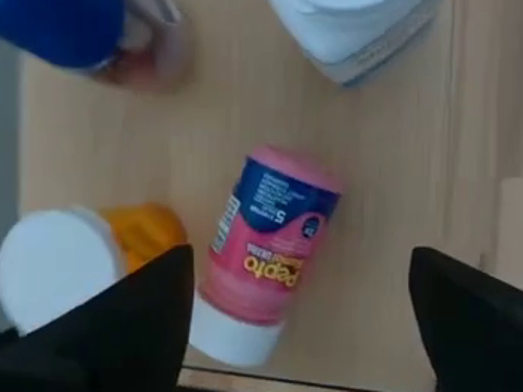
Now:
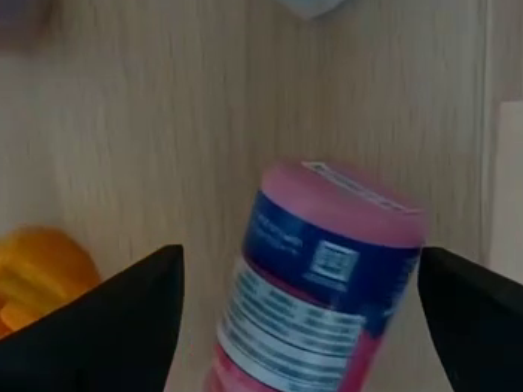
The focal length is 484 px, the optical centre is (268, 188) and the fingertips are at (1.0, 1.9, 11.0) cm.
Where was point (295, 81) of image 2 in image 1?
[330, 123]
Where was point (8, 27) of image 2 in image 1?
[162, 78]
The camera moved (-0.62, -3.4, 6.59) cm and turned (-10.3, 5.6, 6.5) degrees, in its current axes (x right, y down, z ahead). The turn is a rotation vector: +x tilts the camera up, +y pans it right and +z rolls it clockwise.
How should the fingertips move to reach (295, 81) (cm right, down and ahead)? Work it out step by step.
In image 1: (330, 123)
Lens distortion: small
Corrected for the turn = (330, 123) rotated by (10.3, -5.6, -6.5) degrees = (271, 28)
Shift in y = 28 - 81 = -53 px
Pixels from centre = 28 - 188 = -160 px
Depth = (focal length × move down - pixels from centre × move ahead) / shift = (484 × (-3.4) - (-160) × 6.59) / (-53) = (-1645.6 - (-1054.4)) / (-53) = -591.2 / (-53) = 11.2 cm
Right of the camera = (x - centre x) × depth / focal length = (295 - 268) × 11.2 / 484 = 0.6 cm
Down from the camera = (y - centre y) × depth / focal length = (81 - 188) × 11.2 / 484 = -2.5 cm
Offset = (right, down, depth) - fingertips = (0.6, -2.5, 11.2) - (1.0, 1.9, 11.0) = (-0.4, -4.4, 0.2) cm
Is that point where the fingertips would close? no
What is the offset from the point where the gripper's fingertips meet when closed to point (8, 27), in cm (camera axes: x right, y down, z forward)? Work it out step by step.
In image 1: (162, 78)
Lens distortion: small
Corrected for the turn = (162, 78) rotated by (10.3, -5.6, -6.5) degrees = (85, -6)
Shift in x = 85 - 8 = 77 px
Pixels from centre = 85 - 268 = -183 px
Depth = (focal length × move right - pixels from centre × move ahead) / shift = (484 × (-0.62) - (-183) × 6.59) / 77 = (-300.08 - (-1205.97)) / 77 = 905.89 / 77 = 11.8 cm
Right of the camera = (x - centre x) × depth / focal length = (8 - 268) × 11.8 / 484 = -6.3 cm
Down from the camera = (y - centre y) × depth / focal length = (27 - 188) × 11.8 / 484 = -3.9 cm
Offset = (right, down, depth) - fingertips = (-6.3, -3.9, 11.8) - (1.0, 1.9, 11.0) = (-7.3, -5.8, 0.8) cm
Is that point where the fingertips would close? no
